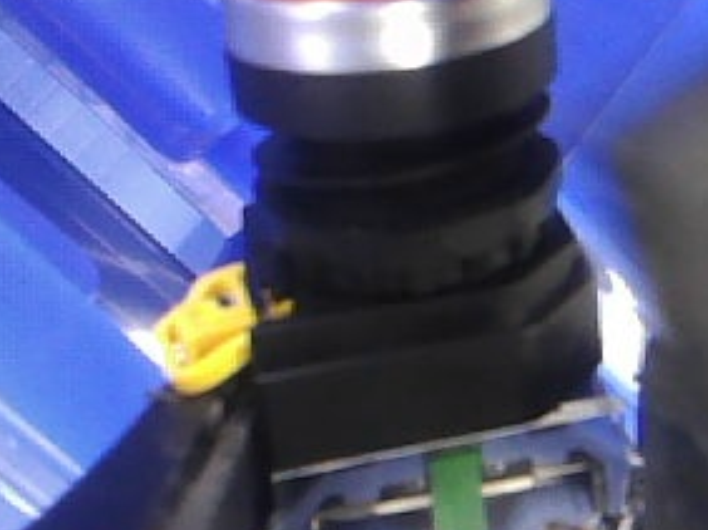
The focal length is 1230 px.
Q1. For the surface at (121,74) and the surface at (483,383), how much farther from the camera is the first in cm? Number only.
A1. 5.6

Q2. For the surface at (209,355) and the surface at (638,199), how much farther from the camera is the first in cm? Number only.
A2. 2.9

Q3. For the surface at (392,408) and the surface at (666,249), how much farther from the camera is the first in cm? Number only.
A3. 2.6

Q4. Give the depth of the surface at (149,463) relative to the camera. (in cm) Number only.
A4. 9.7

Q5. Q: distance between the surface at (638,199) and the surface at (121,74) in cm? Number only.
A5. 9.9

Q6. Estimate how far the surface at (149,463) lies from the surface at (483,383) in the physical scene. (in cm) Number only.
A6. 2.9

